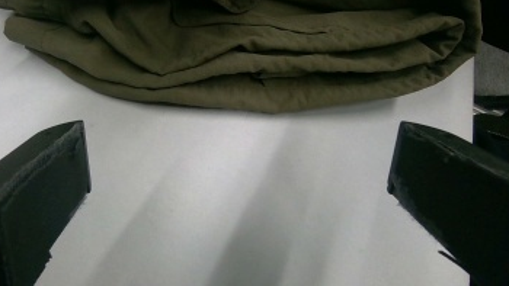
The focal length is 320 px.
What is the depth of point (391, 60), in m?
0.16
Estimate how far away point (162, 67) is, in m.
0.16
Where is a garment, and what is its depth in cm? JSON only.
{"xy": [245, 31], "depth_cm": 17.0}
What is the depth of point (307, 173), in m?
0.15
